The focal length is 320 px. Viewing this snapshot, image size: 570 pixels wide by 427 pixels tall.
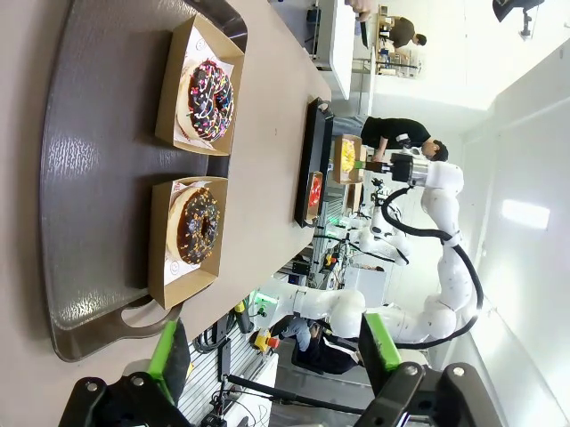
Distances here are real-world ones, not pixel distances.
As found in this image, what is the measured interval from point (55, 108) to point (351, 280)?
103.76 inches

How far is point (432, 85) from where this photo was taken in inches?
156.89

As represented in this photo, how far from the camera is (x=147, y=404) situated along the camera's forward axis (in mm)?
75

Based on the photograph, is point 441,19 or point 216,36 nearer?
point 216,36

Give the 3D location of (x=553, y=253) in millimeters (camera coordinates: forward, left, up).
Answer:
(1970, -2209, -294)

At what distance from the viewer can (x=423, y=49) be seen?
154.88 inches

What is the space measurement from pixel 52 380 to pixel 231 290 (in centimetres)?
38.7

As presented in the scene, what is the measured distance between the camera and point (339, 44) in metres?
1.323

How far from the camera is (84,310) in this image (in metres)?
0.255

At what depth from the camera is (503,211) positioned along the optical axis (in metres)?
3.067

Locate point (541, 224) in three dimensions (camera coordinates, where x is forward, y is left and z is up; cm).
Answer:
(222.5, -230.2, -6.6)

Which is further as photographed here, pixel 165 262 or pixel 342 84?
pixel 342 84

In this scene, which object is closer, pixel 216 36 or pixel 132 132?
pixel 132 132

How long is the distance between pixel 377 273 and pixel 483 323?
1.809 m

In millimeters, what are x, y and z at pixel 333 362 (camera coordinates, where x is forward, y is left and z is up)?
(2979, -494, -1453)

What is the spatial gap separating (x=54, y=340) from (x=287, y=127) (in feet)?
2.122

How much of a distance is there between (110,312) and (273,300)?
85.3 cm

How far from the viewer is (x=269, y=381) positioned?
1.345 metres

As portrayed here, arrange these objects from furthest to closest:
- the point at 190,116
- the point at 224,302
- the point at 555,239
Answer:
the point at 555,239
the point at 224,302
the point at 190,116

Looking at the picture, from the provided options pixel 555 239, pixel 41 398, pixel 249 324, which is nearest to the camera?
pixel 41 398

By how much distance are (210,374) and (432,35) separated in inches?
192.64

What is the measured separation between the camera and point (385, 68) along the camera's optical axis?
418.6 centimetres

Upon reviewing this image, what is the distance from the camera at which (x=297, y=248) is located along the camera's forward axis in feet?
3.329
